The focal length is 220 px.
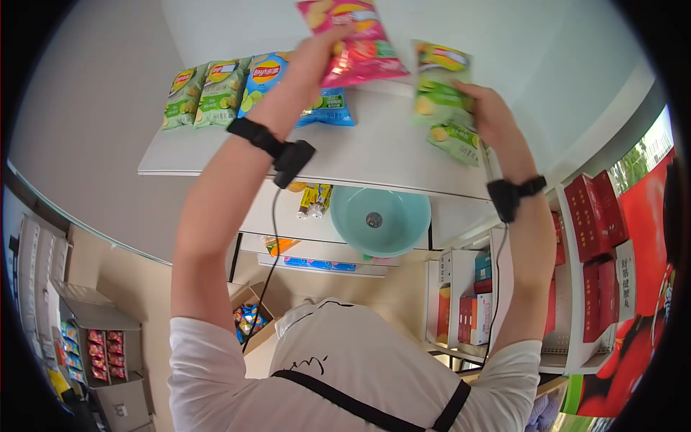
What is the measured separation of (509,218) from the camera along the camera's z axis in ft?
0.888

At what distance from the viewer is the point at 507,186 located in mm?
271

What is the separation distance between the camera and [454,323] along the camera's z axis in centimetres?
102.7

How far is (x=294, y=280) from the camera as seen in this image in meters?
1.488

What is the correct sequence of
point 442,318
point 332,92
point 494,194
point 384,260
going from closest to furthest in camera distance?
point 494,194
point 332,92
point 384,260
point 442,318

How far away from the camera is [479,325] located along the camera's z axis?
83.8cm

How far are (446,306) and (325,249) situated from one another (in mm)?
889

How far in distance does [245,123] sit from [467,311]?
1.248 metres

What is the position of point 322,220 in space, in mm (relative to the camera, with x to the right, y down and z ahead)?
(-74, 22, 794)

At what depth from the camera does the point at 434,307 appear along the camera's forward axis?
54.14 inches

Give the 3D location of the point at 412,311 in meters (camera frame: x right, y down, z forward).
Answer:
(0.476, 0.676, 1.385)

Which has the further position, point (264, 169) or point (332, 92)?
point (332, 92)

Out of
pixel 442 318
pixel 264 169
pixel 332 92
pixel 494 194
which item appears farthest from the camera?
pixel 442 318

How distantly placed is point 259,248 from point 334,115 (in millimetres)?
945

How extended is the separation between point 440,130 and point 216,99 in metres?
0.508

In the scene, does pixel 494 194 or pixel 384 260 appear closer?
pixel 494 194

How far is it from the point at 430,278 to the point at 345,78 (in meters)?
1.486

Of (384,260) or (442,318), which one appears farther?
(442,318)

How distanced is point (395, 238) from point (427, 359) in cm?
52.9

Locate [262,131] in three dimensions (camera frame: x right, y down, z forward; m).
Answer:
(-0.099, -0.100, 0.242)

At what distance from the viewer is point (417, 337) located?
136.9cm

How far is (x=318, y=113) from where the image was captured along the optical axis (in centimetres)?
41.3

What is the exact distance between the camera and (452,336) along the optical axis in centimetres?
99.5
